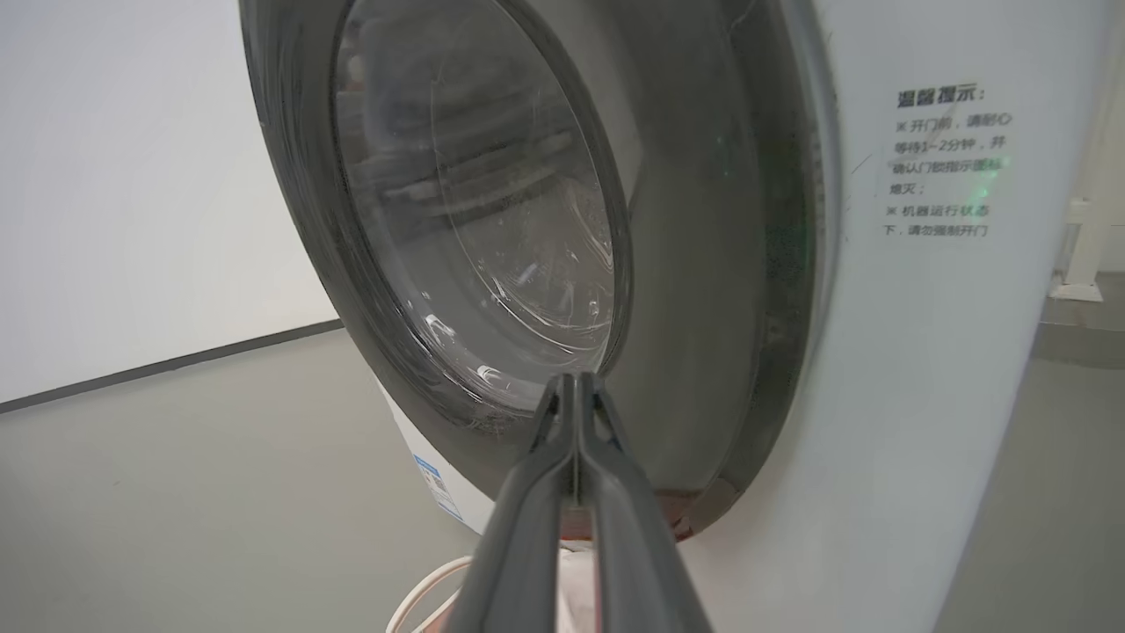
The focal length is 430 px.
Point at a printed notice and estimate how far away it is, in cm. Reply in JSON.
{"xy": [947, 163], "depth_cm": 13.2}
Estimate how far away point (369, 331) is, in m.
0.46
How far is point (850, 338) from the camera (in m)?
0.17
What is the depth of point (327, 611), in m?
0.59
